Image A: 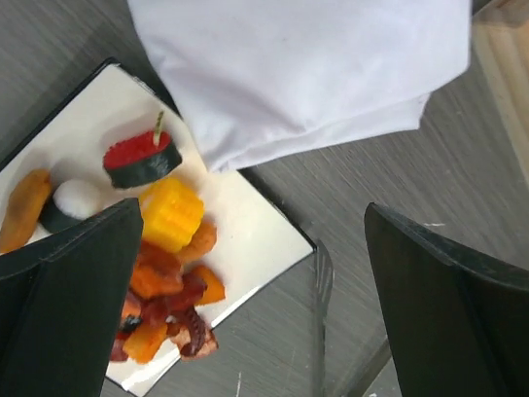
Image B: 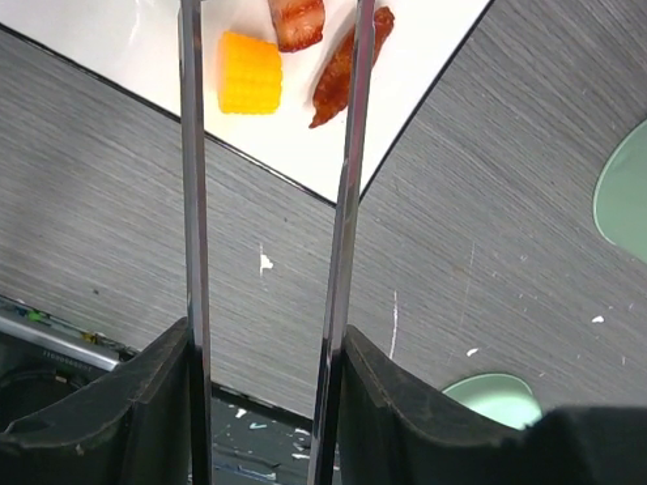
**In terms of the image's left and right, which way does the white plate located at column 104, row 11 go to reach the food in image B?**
right

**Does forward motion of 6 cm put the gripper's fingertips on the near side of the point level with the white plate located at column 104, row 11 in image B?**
yes

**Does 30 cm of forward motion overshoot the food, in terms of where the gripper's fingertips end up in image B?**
yes

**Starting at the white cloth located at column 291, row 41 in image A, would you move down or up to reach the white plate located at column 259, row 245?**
down

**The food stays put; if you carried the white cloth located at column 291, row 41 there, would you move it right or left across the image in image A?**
left

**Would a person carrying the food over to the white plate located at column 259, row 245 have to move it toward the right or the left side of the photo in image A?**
right

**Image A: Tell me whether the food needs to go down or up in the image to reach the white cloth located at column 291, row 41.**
up

